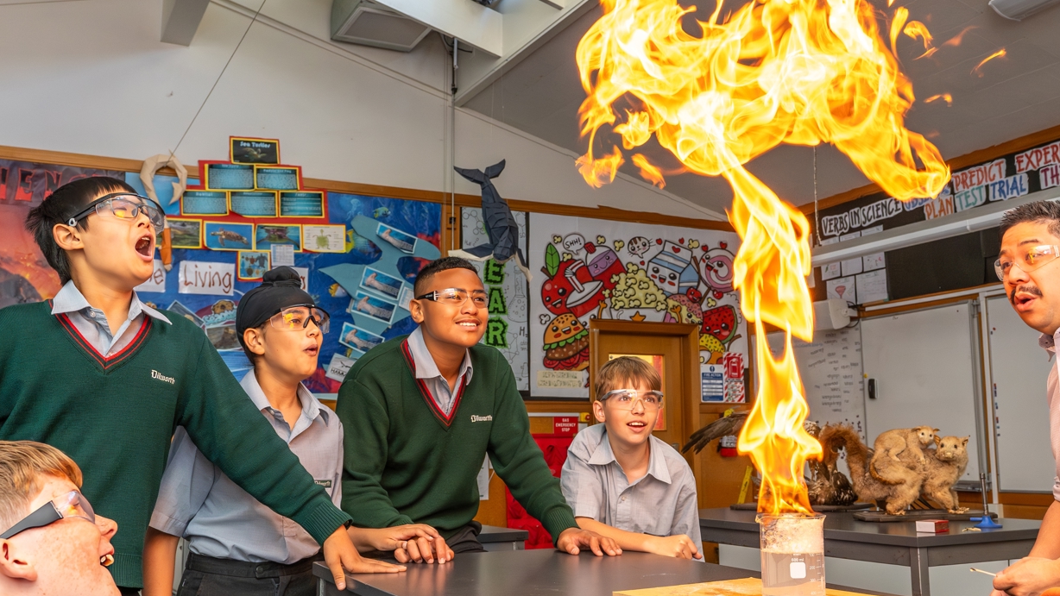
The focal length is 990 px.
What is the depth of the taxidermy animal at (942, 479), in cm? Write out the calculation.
Edge pixels: (949, 436), (949, 513)
Real span ≈ 37.7 cm
Apparent span = 513 - 436 = 77 px
Depth = focal length × real span / apparent span = 990 × 37.7 / 77 = 484.7 cm
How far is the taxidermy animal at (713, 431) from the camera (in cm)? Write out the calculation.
Edge pixels: (680, 449), (745, 420)
Real span ≈ 41.9 cm
Apparent span = √((745 - 680)² + (449 - 420)²) = 71 px
Depth = focal length × real span / apparent span = 990 × 41.9 / 71 = 584.2 cm
